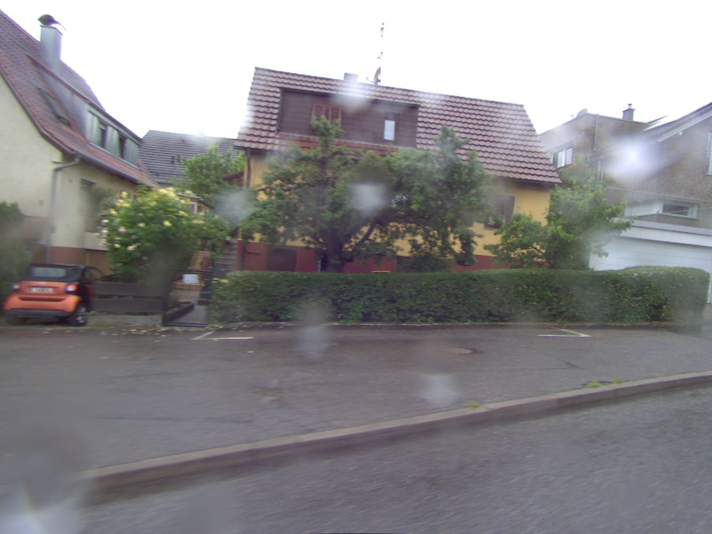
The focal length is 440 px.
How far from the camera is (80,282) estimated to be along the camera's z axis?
11.0 metres

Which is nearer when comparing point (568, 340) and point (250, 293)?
point (568, 340)

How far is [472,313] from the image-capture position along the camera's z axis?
11.1m

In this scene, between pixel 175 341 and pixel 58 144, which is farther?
pixel 58 144

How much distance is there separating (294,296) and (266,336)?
111cm

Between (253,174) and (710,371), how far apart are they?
1188 centimetres

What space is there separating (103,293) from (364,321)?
21.1 ft

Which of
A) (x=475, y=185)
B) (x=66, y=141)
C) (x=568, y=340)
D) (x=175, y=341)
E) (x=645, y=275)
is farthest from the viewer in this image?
(x=66, y=141)

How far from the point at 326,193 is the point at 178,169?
71.4 ft

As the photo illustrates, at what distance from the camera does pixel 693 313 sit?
11810 mm

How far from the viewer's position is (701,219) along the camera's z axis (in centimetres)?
2060

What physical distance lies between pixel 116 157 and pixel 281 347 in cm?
1239

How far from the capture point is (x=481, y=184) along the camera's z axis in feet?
28.3

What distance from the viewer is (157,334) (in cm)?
834

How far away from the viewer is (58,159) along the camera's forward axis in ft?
42.8

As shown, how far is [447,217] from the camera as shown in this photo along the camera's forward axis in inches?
366

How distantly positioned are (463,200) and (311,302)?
418cm

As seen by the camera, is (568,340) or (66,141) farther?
(66,141)

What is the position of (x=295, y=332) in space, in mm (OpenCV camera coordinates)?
(-1181, 1224, 8578)

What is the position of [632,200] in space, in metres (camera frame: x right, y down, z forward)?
(13.54, -3.15, 21.39)

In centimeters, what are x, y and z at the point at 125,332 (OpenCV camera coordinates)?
(-484, 131, 921)

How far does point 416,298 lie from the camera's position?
1076 centimetres

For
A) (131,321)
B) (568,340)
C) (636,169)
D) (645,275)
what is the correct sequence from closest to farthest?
(568,340), (131,321), (645,275), (636,169)
